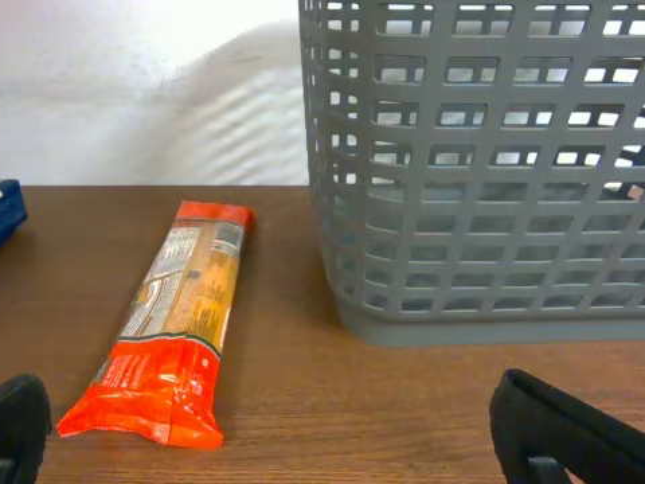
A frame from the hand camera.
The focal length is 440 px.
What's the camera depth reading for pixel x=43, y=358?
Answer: about 31 centimeters
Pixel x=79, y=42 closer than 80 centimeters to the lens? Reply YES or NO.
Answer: YES
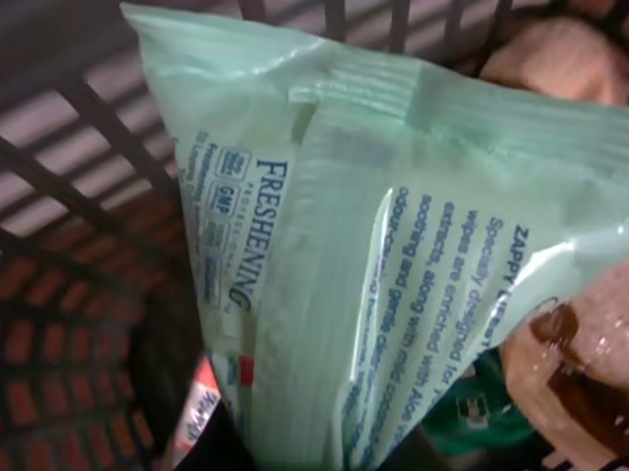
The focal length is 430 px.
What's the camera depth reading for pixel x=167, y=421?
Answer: about 31 centimeters
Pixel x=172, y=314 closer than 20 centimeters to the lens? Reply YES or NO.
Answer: NO
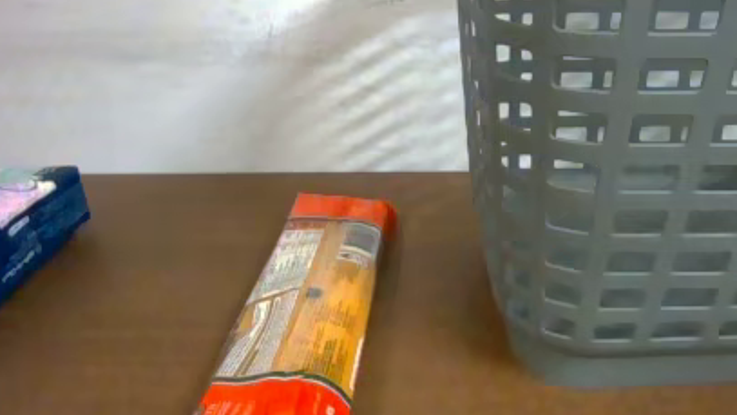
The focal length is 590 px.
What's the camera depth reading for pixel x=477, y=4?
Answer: about 26 centimeters
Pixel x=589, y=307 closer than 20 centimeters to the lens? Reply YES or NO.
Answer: NO
